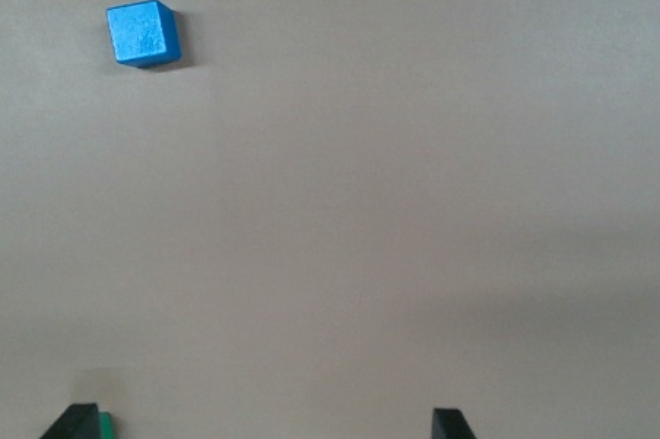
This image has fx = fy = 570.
Operator: In this image, is the blue block narrower than 10 centimetres?
Robot: yes
Operator: Let me know the depth of the blue block.
Robot: 50.6 centimetres
